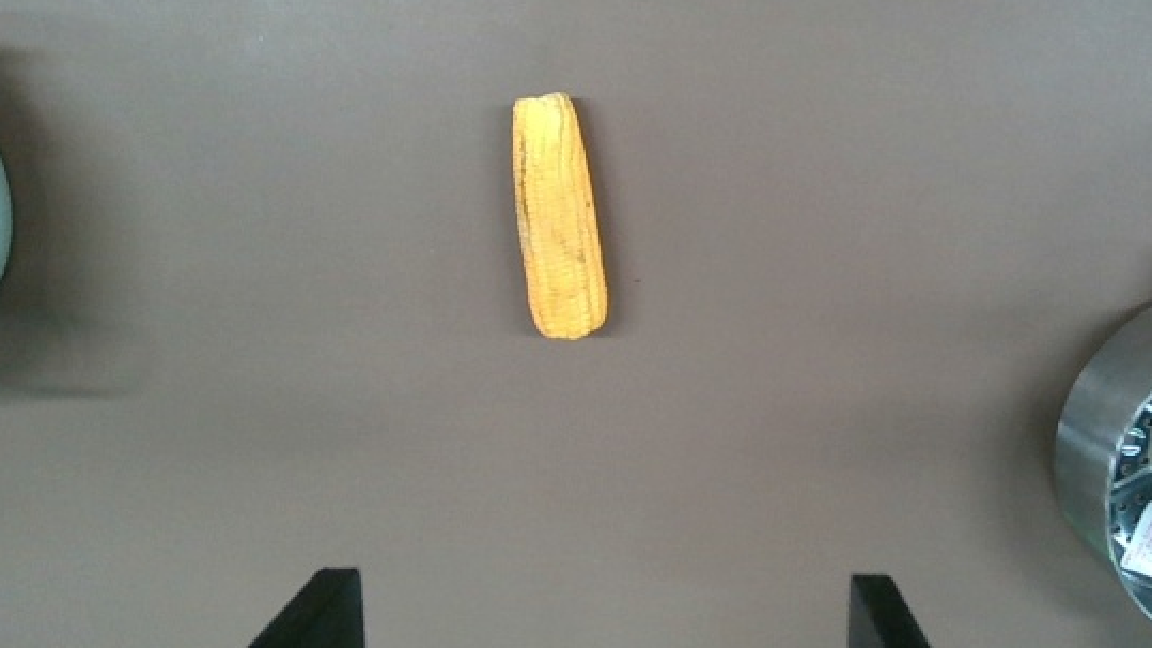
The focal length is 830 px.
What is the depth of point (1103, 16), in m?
0.520
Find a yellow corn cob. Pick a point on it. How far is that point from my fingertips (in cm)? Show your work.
Where the fingertips would meet: at (613, 593), depth: about 16.4 cm
Yellow corn cob: at (556, 208), depth: about 51.4 cm
Ahead = object depth - fingertip depth = 51.4 - 16.4 = 35.0 cm
Right of the fingertips: about -5.8 cm
Down from the fingertips: about -11.2 cm
Total distance = sqrt(ahead^2 + right^2 + down^2) = sqrt(35.0^2 + (-5.8)^2 + (-11.2)^2) = 37.2 cm
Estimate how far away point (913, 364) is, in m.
0.572
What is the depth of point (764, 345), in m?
0.572
